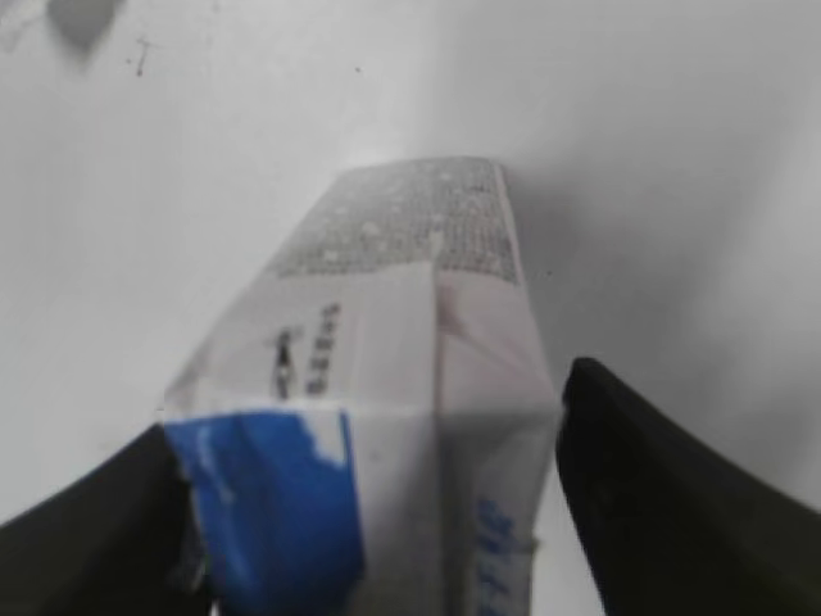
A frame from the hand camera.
The in-plane displacement between the gripper axis and the milk near column 423, row 385 amounts to 0.1 cm to the right and 4.1 cm up.
The depth of the milk near column 423, row 385 is 5.7 cm.
